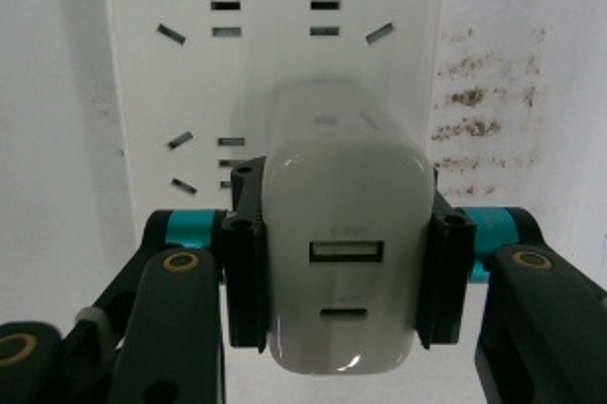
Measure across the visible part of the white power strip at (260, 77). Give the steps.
Physical size ≈ 8.3 cm
Edge pixels: (117, 77), (430, 77)
Apparent size = 430 - 117 = 313 px
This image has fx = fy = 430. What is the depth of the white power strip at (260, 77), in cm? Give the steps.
Distance from the camera = focal length * physical size / apparent size = 430 * 8.3 / 313 = 11.4 cm
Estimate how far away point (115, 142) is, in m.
0.149
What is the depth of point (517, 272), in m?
0.067
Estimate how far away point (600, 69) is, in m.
0.142
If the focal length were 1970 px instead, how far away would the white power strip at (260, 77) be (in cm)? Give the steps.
Distance from the camera = focal length * physical size / apparent size = 1970 * 8.3 / 313 = 52.2 cm
